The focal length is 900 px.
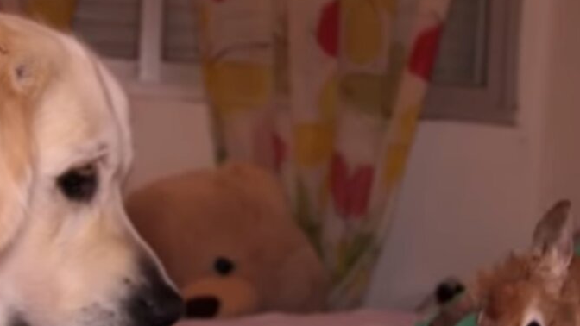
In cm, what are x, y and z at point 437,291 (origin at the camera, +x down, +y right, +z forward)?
(39, 45, 271)

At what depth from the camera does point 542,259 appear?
100cm

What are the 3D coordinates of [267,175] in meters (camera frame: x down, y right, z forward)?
(0.03, -0.06, 2.43)

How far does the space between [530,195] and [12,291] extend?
7.15 feet

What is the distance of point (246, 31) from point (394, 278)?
93 centimetres

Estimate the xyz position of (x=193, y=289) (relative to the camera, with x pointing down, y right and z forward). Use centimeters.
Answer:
(31, -24, 220)

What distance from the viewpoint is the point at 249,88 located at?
8.27ft

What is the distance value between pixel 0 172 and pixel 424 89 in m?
1.81

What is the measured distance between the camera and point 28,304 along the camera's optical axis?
109cm

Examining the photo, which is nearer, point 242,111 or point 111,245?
point 111,245

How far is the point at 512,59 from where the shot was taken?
298cm

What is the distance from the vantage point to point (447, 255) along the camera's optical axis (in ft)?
9.53

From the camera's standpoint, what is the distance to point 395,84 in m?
2.68

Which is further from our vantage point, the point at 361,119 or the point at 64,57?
the point at 361,119

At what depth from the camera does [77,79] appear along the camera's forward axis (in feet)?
3.79

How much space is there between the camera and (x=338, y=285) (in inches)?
103

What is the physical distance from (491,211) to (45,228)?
209cm

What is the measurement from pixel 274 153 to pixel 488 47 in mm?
944

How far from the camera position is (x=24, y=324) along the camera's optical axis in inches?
43.2

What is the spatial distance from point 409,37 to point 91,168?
1.70 meters
